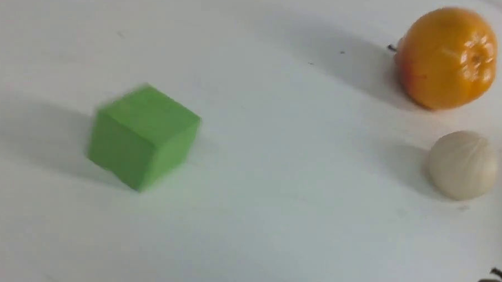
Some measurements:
<question>How wide must the gripper open to fit around the green block?
A) 121 millimeters
B) 50 millimeters
C) 188 millimeters
D) 77 millimeters</question>
<answer>B</answer>
<question>i need the depth for the green block
A) 225 millimeters
B) 137 millimeters</question>
<answer>A</answer>
